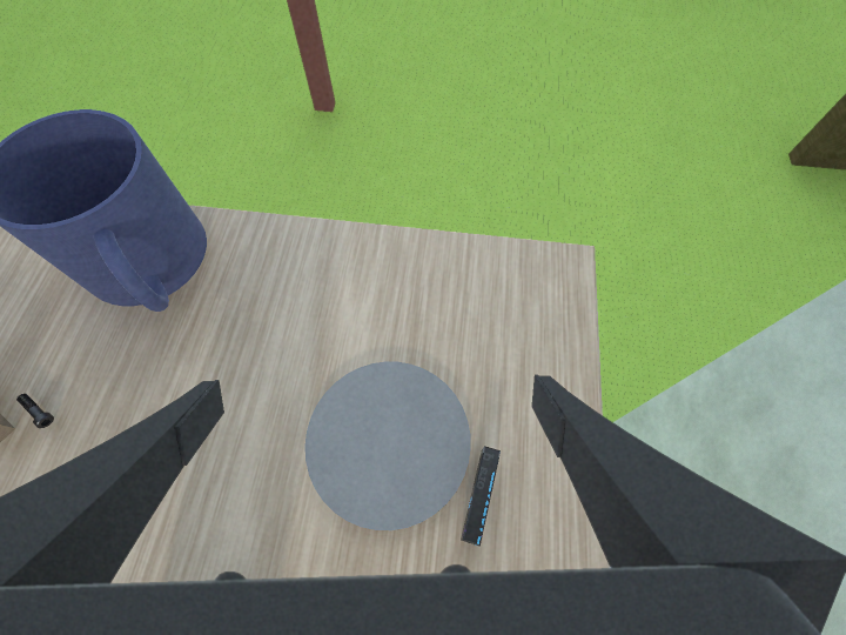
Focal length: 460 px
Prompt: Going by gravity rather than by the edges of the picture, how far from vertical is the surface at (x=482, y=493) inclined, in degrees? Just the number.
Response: 90

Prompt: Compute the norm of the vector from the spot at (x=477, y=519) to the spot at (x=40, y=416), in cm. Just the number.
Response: 26.3

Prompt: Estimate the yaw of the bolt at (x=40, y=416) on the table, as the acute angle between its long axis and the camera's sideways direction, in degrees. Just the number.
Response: 38

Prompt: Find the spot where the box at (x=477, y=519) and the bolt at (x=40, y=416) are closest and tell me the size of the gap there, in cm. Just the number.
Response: 25.4

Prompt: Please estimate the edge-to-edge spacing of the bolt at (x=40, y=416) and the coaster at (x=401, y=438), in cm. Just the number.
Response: 15.5

